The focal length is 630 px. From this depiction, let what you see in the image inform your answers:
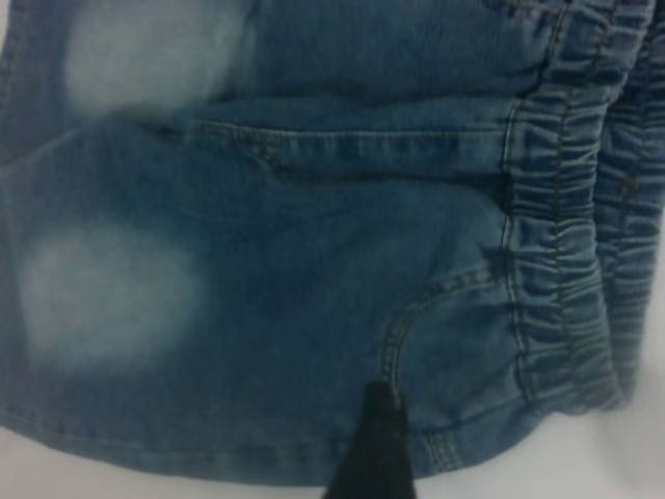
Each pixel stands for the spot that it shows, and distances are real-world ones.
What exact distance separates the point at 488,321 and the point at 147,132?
0.825ft

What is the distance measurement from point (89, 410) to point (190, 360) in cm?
9.1

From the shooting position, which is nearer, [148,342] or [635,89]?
[635,89]

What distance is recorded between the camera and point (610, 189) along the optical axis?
31.1 cm

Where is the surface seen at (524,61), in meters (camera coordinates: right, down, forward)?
(0.104, -0.103, 0.337)

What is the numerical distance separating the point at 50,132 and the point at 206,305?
20.8cm

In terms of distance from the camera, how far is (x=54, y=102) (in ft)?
1.626

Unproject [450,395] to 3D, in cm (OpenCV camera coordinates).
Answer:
(6.4, 7.2, 32.8)

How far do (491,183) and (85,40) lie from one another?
0.344 m

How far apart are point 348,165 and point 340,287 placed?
68 mm

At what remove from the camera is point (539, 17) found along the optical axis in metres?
0.339

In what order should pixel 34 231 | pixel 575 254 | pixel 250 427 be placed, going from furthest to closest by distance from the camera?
pixel 34 231, pixel 250 427, pixel 575 254

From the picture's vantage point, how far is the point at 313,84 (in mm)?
387

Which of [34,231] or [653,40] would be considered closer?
[653,40]

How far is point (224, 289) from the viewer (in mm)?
395

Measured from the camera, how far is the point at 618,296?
0.303m

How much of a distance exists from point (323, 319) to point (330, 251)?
1.56 inches

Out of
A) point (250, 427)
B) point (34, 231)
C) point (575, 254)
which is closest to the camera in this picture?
point (575, 254)

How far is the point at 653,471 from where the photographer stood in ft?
0.968

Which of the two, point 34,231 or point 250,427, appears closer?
point 250,427

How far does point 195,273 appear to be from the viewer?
40.5 cm

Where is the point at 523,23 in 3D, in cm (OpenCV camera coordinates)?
(10.5, -12.5, 34.2)

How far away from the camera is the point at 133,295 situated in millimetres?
426
